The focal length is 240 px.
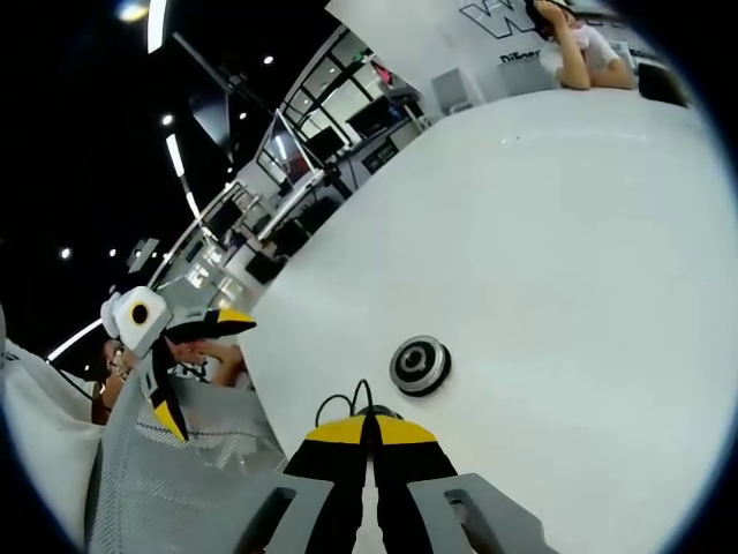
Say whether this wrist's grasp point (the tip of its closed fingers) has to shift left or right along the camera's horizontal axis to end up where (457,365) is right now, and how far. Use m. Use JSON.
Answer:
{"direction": "right", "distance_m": 0.057}

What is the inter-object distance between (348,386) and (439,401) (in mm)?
90

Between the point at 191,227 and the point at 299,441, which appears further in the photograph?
the point at 191,227

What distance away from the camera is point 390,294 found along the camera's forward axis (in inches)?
10.25

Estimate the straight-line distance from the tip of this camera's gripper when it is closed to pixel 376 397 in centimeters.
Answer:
6.1

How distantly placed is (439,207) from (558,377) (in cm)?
27.9

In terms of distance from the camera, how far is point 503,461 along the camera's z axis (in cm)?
9.8

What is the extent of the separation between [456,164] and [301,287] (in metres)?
0.38

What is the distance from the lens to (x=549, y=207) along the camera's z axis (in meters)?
0.19

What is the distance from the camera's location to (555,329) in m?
0.13

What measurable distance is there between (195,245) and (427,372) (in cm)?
582.4

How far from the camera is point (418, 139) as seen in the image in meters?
0.79

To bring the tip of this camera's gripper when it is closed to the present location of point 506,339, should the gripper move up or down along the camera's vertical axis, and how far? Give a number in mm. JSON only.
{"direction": "up", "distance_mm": 32}

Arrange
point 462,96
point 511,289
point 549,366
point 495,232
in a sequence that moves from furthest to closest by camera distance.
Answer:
1. point 462,96
2. point 495,232
3. point 511,289
4. point 549,366

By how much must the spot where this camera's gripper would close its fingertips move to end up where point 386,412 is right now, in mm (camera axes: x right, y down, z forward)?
(6, 16, 25)

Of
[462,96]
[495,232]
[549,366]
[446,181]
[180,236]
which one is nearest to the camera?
[549,366]

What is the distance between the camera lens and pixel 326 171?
0.71 m

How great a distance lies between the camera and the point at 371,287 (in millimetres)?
292

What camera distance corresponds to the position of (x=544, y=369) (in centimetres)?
11.7

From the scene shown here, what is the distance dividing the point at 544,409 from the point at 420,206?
0.33m

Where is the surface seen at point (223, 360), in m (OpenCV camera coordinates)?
(-0.534, 0.231, 0.744)

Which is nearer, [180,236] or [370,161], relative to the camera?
[370,161]

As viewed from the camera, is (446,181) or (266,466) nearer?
(266,466)

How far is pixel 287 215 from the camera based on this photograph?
0.62 m

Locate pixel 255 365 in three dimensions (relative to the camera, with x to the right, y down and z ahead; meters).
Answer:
(-0.188, 0.112, 0.354)

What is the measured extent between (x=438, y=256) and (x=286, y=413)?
23.7 cm

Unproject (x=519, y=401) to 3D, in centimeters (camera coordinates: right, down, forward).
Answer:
(8.8, 6.2, 11.6)
